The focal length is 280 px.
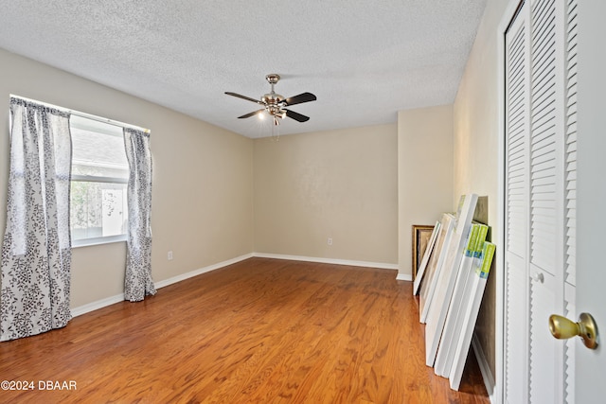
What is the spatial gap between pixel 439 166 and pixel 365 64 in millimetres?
1987

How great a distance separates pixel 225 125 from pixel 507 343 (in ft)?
15.6

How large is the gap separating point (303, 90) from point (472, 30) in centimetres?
178

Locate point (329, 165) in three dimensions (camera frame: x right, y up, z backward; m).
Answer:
(0.51, 0.70, -5.39)

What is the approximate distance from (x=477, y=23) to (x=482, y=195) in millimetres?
1282

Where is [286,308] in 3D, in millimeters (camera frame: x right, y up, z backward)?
(-185, -1198, -3168)

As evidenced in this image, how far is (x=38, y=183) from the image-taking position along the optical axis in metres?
2.60

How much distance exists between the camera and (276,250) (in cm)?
592

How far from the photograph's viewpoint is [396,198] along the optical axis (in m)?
4.89

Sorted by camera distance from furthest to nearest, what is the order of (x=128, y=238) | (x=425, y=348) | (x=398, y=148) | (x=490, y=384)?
(x=398, y=148) → (x=128, y=238) → (x=425, y=348) → (x=490, y=384)

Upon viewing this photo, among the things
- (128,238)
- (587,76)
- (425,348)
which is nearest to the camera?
(587,76)

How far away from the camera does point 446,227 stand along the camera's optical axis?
9.30ft

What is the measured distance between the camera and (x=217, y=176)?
5.05 metres

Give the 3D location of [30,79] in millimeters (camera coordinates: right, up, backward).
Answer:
(-2540, 1140, -2641)

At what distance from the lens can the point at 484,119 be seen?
1.99 metres

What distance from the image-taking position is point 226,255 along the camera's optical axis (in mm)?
5309

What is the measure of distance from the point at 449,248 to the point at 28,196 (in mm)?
3749

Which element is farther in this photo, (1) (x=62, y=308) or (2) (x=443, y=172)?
(2) (x=443, y=172)

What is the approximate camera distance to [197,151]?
15.1ft

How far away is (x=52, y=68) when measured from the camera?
9.16 ft

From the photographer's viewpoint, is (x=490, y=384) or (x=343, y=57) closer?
(x=490, y=384)

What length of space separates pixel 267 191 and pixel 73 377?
4.37 meters

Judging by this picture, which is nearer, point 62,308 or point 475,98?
point 475,98
